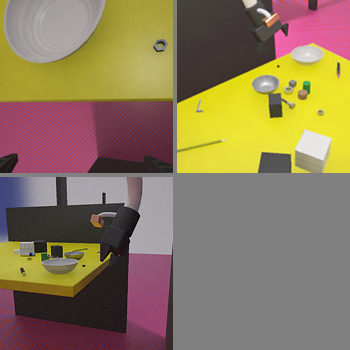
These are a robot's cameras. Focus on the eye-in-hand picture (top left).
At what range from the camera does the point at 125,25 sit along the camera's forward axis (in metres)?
0.145

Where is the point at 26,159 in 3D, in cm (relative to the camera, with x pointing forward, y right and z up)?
(92.4, -39.4, -47.6)

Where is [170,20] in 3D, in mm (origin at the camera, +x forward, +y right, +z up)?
(133, 76, 60)

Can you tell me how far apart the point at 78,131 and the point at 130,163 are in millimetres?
311

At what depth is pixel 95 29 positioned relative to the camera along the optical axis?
121mm

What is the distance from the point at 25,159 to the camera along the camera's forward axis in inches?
36.39

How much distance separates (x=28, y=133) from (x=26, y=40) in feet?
3.015

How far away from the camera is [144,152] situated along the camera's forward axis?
71.9 cm

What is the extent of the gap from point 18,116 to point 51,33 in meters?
0.961

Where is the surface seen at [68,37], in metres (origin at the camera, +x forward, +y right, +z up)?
(0.160, -0.021, 0.055)

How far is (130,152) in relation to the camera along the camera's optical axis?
0.738 m

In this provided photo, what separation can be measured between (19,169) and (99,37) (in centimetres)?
108.2

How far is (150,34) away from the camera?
137 mm

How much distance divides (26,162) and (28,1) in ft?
3.314

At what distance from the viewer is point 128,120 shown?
0.759m

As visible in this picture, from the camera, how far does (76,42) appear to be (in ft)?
0.504

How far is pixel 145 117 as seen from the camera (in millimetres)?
736
